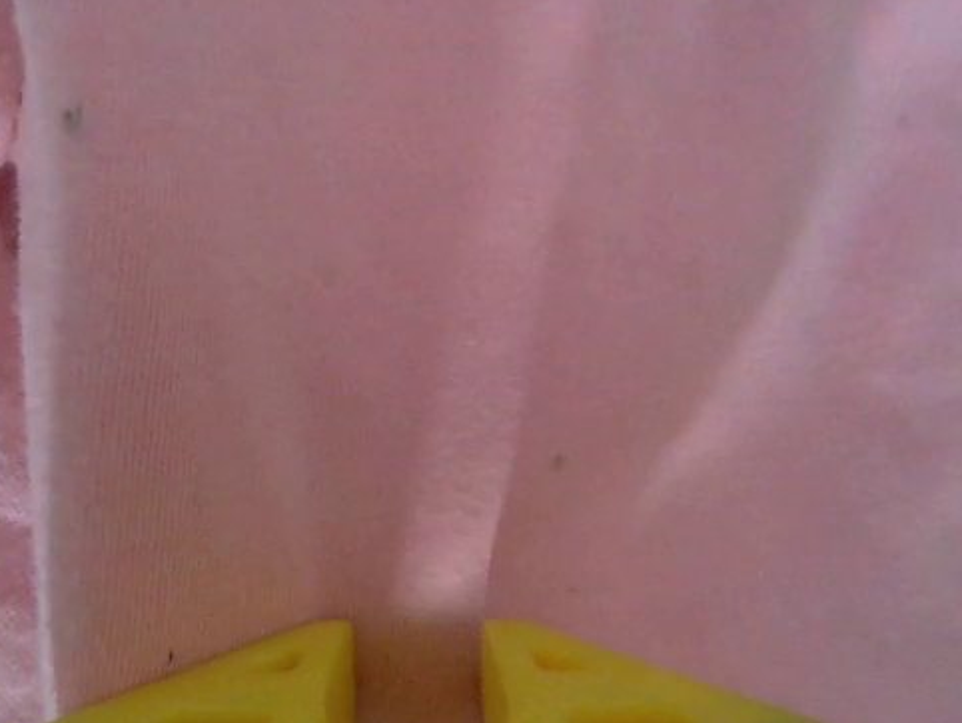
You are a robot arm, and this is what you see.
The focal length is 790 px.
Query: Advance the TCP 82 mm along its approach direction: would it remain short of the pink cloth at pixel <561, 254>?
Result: Nope
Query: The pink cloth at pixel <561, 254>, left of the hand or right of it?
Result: Right
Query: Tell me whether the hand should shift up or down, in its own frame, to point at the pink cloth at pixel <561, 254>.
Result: Up
